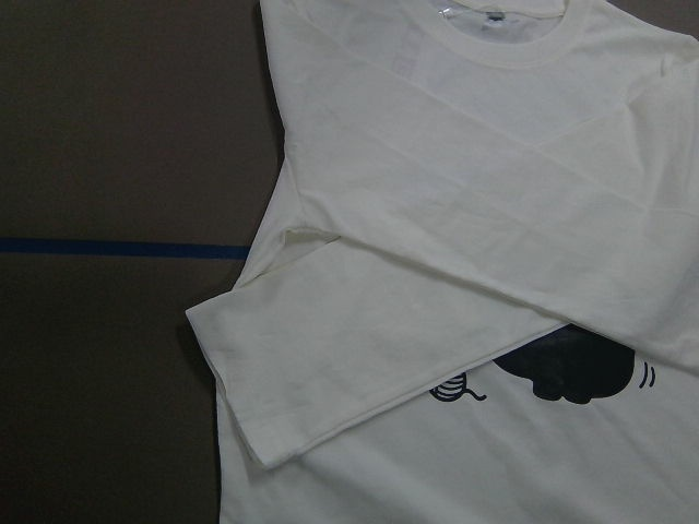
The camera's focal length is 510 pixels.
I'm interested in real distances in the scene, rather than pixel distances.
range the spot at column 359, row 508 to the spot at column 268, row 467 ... 6.7 cm.
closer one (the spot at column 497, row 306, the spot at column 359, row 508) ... The spot at column 359, row 508.
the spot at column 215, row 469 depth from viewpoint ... 31.9 cm.
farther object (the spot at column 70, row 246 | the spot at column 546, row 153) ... The spot at column 546, row 153.
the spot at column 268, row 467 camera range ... 31.2 cm.
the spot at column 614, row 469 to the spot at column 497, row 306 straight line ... 14.4 cm.
